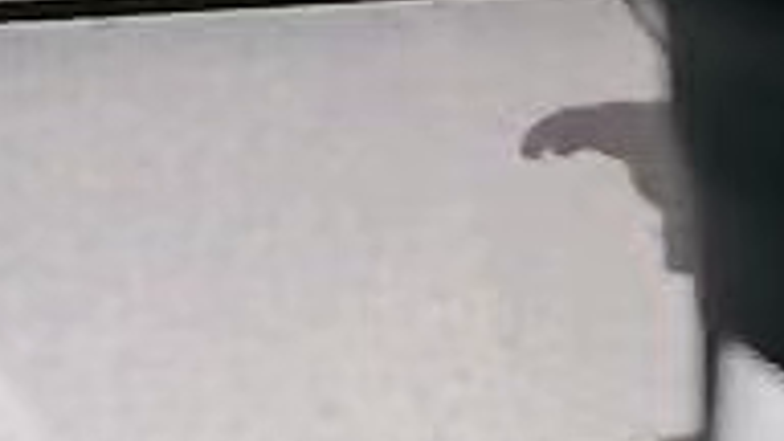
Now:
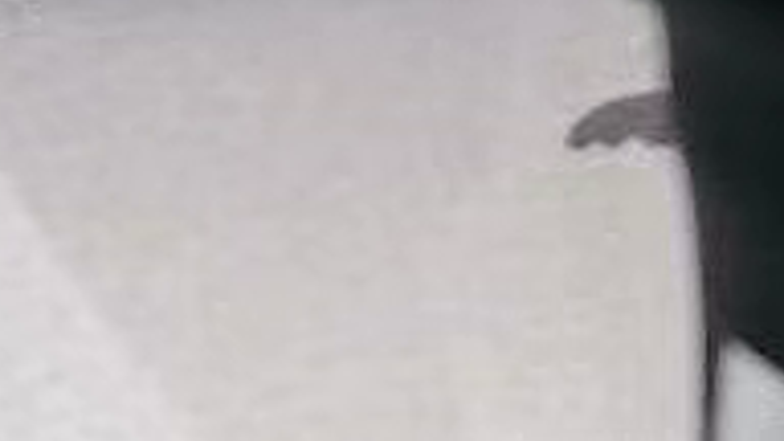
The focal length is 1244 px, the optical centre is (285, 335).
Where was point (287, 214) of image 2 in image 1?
[203, 271]
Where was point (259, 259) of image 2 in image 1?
[175, 319]
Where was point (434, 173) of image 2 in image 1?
[352, 225]
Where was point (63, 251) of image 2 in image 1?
out of view
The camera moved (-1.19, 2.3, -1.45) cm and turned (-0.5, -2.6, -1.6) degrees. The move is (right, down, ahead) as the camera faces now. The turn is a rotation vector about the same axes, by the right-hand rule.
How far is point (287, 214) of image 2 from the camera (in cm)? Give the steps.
Same point in image 1: (203, 271)
Lens distortion: small
Without the rotation = (203, 271) rotated by (0.5, 2.6, 1.6) degrees = (261, 259)
Disparity in y = 259 - 214 = 45 px
Pixels from centre = 259 - 335 = -76 px
Depth = (focal length * move down - pixels from centre * move ahead) / disparity = (1244 * 2.3 - (-76) * (-1.45)) / 45 = (2861.2 - 110.2) / 45 = 2751 / 45 = 61.1 cm
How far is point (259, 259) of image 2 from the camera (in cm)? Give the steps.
Same point in image 1: (175, 319)
Lens distortion: small
Without the rotation = (175, 319) rotated by (0.5, 2.6, 1.6) degrees = (232, 306)
Disparity in y = 306 - 259 = 47 px
Pixels from centre = 306 - 335 = -29 px
Depth = (focal length * move down - pixels from centre * move ahead) / disparity = (1244 * 2.3 - (-29) * (-1.45)) / 47 = (2861.2 - 42.05) / 47 = 2819.15 / 47 = 60.0 cm
